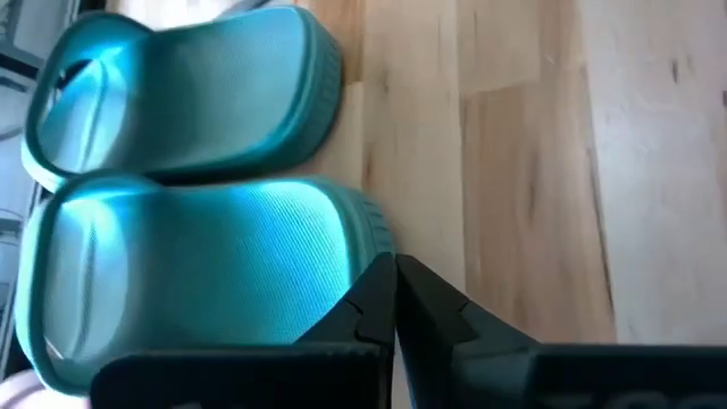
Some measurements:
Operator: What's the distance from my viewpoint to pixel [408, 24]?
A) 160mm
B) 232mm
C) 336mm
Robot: A)
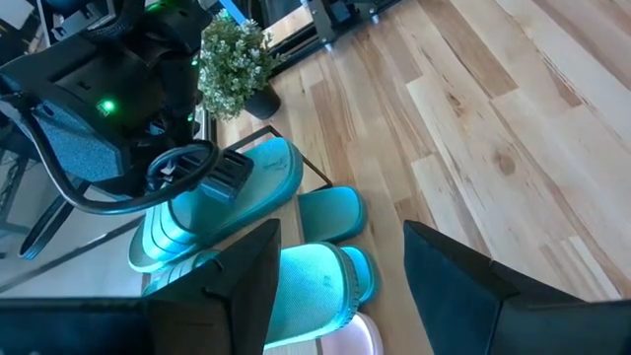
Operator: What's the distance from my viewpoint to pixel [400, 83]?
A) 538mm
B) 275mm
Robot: A)
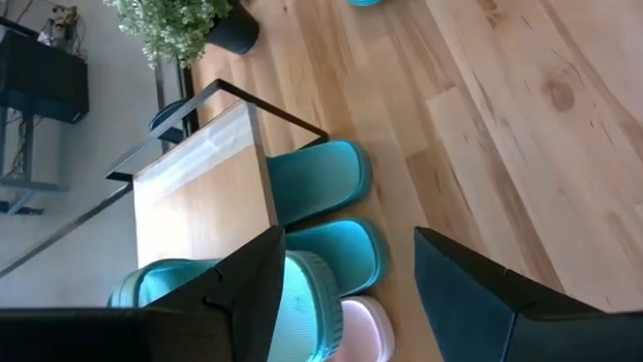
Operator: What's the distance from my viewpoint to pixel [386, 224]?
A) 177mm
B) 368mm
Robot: B)
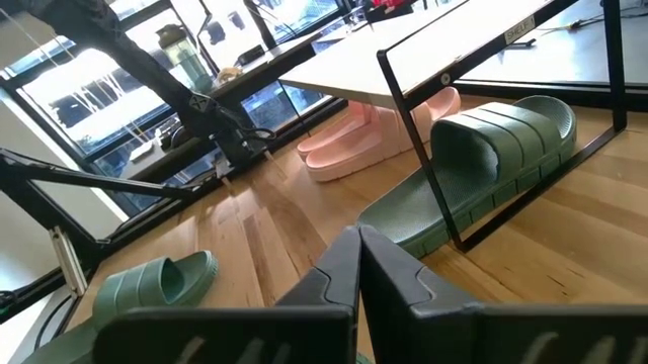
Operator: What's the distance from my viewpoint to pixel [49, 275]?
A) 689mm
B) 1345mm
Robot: A)
